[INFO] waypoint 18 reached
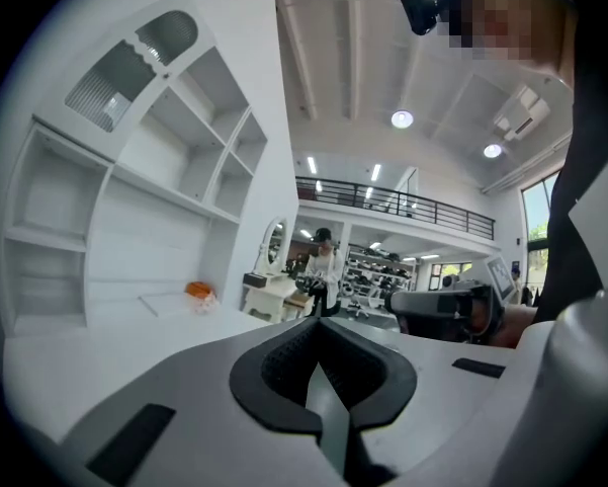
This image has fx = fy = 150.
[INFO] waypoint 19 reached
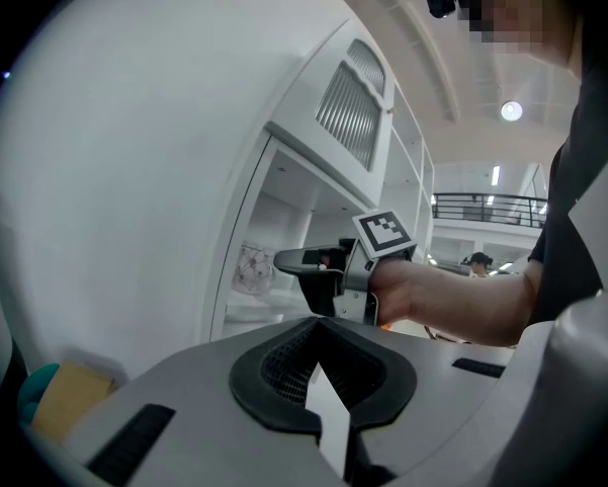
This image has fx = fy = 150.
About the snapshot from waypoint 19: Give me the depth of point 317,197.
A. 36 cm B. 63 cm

A. 36 cm

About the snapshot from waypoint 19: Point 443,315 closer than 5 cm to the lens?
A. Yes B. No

B. No

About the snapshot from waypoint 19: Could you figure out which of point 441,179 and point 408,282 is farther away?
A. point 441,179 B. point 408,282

A. point 441,179

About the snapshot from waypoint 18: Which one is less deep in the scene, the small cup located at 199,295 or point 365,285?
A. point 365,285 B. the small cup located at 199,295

B. the small cup located at 199,295

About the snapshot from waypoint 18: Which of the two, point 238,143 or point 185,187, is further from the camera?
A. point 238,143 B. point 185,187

A. point 238,143

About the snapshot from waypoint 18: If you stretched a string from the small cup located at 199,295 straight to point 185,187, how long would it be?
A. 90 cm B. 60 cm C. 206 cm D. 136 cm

B. 60 cm

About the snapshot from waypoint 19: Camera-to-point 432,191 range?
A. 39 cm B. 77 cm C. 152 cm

B. 77 cm

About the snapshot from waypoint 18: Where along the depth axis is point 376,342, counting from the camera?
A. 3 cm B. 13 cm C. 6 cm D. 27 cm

C. 6 cm

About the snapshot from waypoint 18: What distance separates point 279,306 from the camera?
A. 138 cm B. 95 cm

A. 138 cm

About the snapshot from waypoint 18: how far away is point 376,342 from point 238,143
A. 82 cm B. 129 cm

B. 129 cm

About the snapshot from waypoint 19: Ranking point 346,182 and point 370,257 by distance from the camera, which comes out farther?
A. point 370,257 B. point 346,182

B. point 346,182

